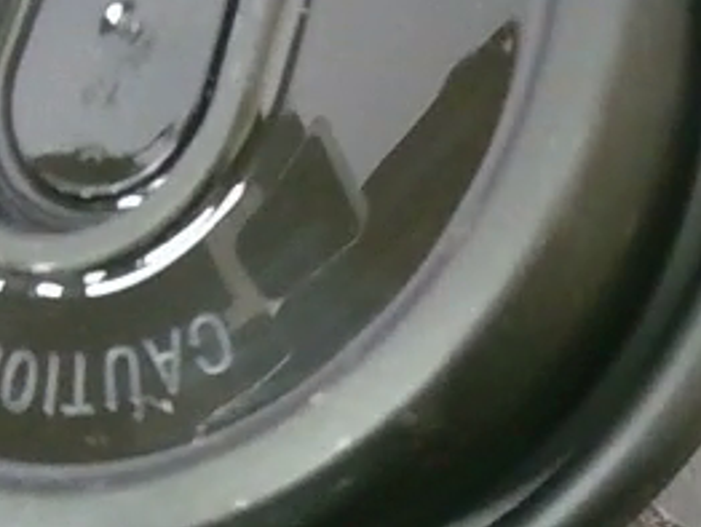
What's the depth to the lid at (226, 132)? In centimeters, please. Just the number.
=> 6.7
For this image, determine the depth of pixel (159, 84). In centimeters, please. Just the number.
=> 7.2
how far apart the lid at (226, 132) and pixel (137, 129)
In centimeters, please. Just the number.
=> 0.8
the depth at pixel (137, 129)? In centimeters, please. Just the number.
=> 7.2
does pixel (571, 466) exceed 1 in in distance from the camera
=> Yes
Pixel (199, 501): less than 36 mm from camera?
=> No
